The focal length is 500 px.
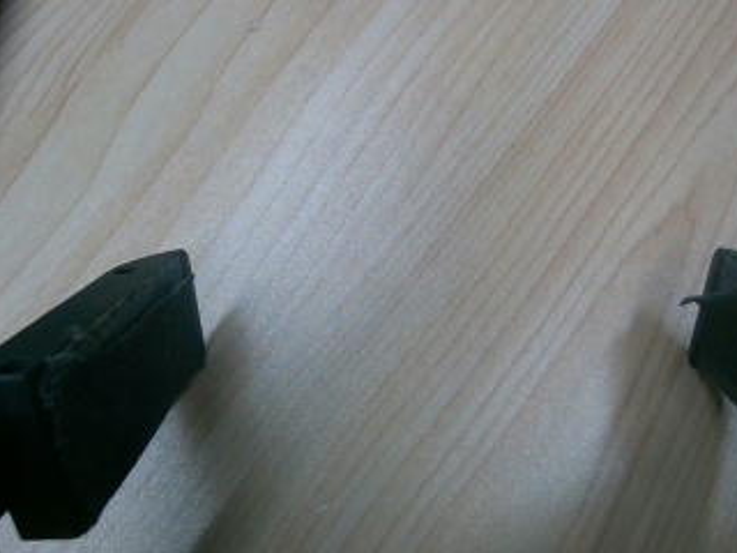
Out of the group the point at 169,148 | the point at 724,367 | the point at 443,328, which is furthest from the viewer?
the point at 169,148

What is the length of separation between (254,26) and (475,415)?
11.1cm

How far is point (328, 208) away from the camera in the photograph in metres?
0.111

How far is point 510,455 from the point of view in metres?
0.090

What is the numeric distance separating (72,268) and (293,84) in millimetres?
65

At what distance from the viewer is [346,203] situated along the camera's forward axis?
0.364 feet

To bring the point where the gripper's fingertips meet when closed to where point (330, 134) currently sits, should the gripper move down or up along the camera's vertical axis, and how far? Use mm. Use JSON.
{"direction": "up", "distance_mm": 35}

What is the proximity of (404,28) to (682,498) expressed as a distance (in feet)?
0.404

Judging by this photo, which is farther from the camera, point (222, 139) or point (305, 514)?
point (222, 139)

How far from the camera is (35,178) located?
0.119 meters

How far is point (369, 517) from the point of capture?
88mm

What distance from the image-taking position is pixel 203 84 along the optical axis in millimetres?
126

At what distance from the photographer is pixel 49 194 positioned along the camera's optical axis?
11.7cm

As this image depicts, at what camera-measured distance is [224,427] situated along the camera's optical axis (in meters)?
0.096

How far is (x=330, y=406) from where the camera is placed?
3.75 inches

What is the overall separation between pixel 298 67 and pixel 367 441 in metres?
0.091

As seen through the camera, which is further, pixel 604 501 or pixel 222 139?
pixel 222 139

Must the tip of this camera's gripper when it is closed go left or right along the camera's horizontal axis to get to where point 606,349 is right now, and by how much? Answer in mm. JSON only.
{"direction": "right", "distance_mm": 28}

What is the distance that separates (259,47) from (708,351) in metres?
0.122

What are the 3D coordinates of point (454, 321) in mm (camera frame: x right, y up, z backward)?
(18, -9, -100)

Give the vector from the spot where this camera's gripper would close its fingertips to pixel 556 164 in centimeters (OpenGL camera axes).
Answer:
(2.4, 2.8, -0.1)

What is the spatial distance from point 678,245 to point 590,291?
0.076ft

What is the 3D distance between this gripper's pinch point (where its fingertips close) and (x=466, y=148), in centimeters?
3.2

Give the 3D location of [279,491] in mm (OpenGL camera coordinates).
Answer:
(-16, -38, -91)

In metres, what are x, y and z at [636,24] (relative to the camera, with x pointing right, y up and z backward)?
(0.071, 0.067, -0.125)

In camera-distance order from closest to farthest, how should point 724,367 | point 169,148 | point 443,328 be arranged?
1. point 724,367
2. point 443,328
3. point 169,148

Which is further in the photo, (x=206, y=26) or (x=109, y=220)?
(x=206, y=26)
